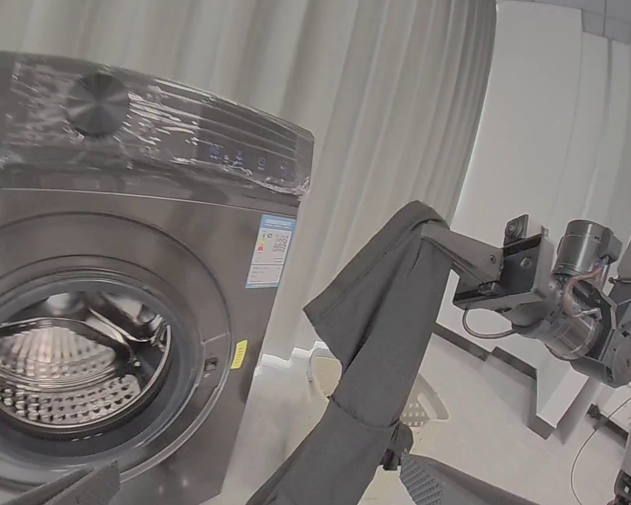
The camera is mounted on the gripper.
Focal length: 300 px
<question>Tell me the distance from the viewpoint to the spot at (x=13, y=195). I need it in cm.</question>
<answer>It's about 18.7 centimeters away.</answer>
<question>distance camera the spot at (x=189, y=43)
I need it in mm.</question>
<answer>659 millimeters.</answer>
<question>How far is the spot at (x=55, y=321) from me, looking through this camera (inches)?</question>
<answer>The camera is 18.0 inches from the spot at (x=55, y=321).</answer>
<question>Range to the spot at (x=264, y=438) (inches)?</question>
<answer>The depth is 33.3 inches.</answer>
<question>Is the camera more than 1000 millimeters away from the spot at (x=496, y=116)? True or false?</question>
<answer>true</answer>
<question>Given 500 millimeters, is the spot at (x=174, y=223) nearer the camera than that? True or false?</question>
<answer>true</answer>
